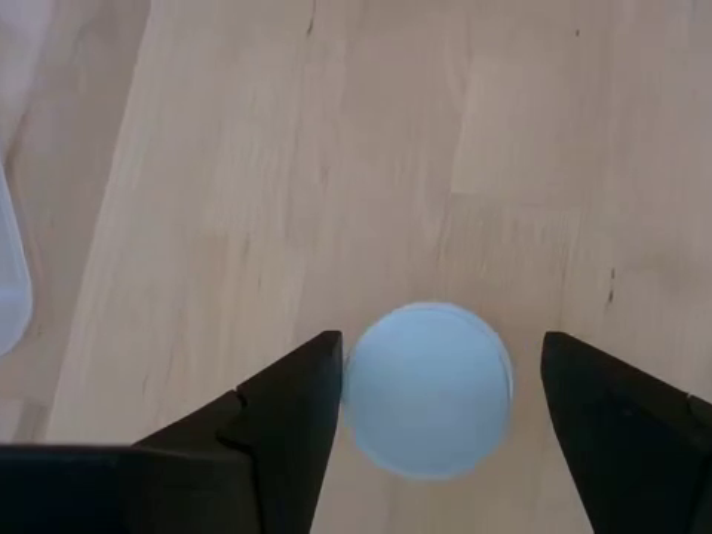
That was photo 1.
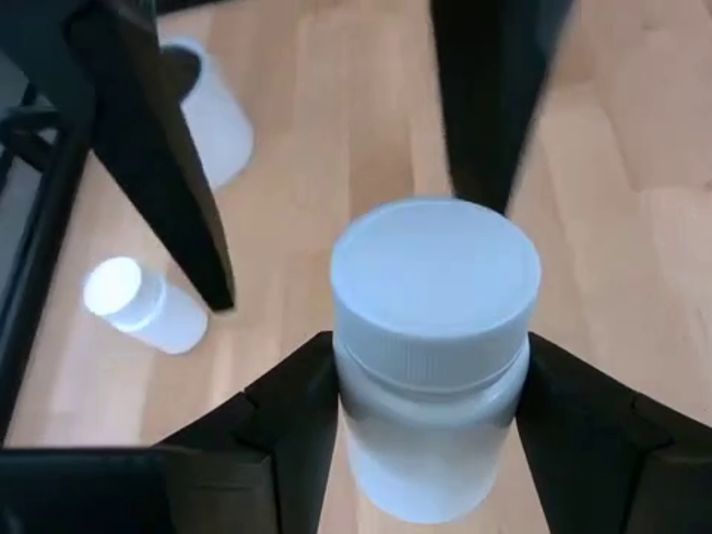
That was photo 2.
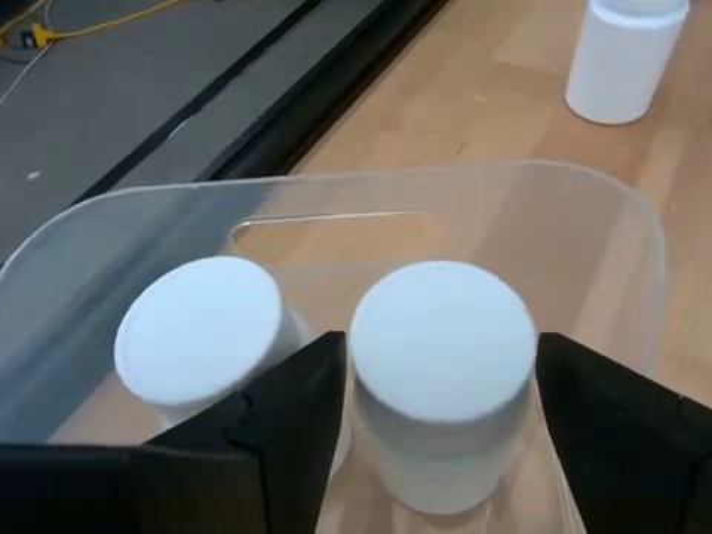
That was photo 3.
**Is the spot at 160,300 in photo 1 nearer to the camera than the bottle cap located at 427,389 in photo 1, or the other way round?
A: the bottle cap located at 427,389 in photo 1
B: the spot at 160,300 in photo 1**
A: the bottle cap located at 427,389 in photo 1

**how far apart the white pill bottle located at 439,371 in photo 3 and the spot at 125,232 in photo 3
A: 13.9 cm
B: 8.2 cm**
B: 8.2 cm

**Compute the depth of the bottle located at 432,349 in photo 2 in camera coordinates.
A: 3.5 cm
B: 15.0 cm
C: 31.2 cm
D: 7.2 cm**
D: 7.2 cm

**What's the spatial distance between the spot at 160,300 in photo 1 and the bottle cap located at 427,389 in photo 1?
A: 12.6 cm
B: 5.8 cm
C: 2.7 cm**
A: 12.6 cm

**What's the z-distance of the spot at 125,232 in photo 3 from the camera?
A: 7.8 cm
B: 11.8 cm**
B: 11.8 cm

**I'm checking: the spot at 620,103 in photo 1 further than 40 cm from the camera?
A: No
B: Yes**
A: No

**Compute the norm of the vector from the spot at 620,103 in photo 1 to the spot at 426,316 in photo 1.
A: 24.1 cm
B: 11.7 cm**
B: 11.7 cm

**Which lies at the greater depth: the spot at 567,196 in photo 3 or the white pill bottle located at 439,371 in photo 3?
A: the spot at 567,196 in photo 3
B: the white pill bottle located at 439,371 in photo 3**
A: the spot at 567,196 in photo 3

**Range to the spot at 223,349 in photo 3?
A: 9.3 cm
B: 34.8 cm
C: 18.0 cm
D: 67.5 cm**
A: 9.3 cm

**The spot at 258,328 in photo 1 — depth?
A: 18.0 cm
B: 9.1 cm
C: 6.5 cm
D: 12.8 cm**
A: 18.0 cm

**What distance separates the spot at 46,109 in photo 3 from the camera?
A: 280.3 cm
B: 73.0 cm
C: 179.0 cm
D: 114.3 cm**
C: 179.0 cm

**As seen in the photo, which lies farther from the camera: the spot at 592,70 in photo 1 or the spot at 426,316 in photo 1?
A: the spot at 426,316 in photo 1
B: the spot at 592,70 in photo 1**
B: the spot at 592,70 in photo 1

